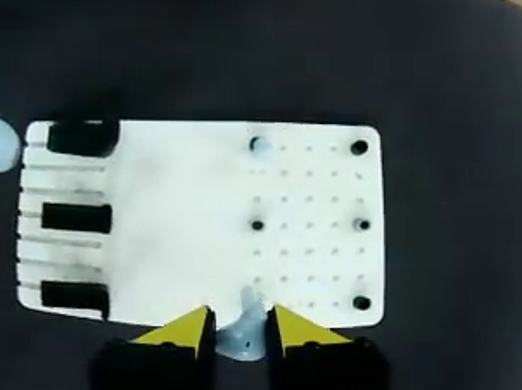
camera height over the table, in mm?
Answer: 278 millimetres
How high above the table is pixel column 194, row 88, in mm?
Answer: 0 millimetres
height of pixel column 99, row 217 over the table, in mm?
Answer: 33 millimetres
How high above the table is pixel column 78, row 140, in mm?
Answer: 33 millimetres
